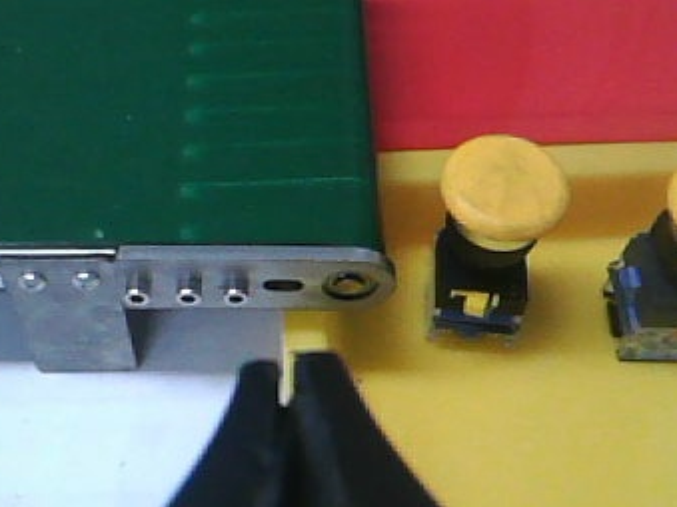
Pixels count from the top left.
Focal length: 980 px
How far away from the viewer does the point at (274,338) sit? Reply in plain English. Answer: The point at (274,338) lies at roughly 34.6 cm from the camera.
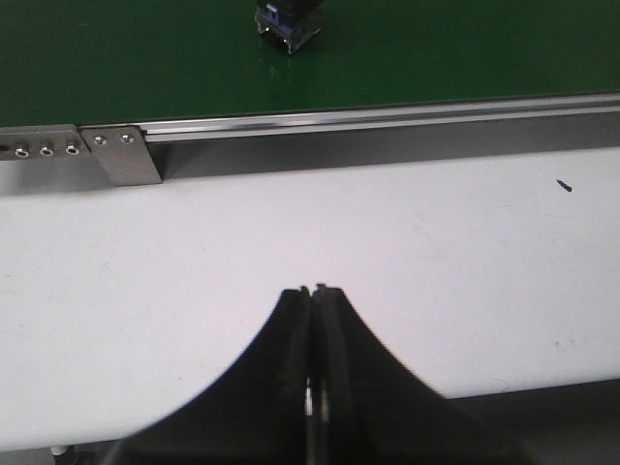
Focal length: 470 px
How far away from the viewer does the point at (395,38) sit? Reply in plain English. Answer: The point at (395,38) lies at roughly 32.4 cm from the camera.
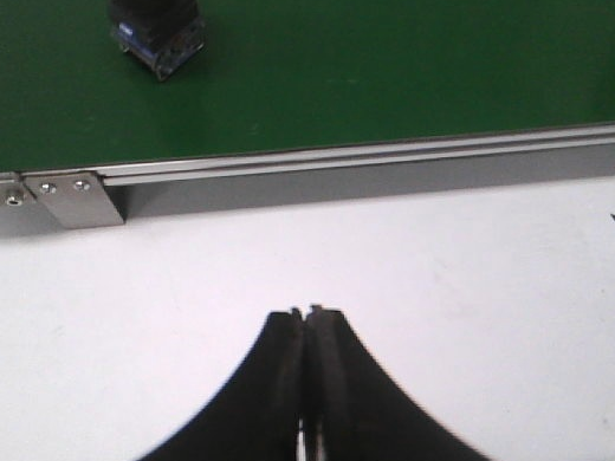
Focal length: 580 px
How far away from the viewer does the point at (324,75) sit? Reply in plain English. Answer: The point at (324,75) lies at roughly 30.5 cm from the camera.
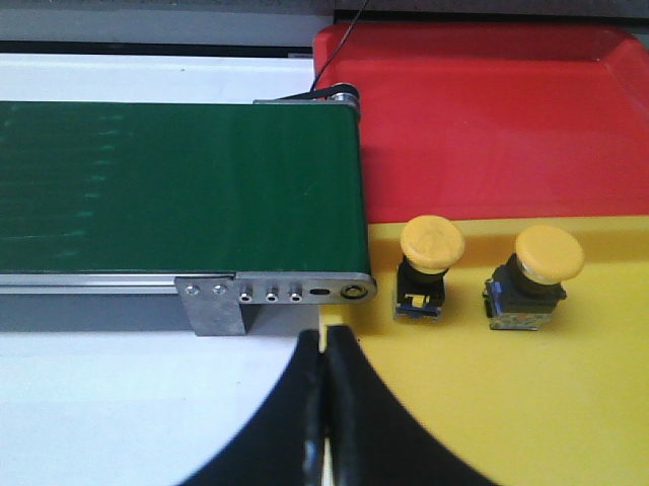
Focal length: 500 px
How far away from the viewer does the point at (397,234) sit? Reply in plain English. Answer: The point at (397,234) lies at roughly 34.9 cm from the camera.
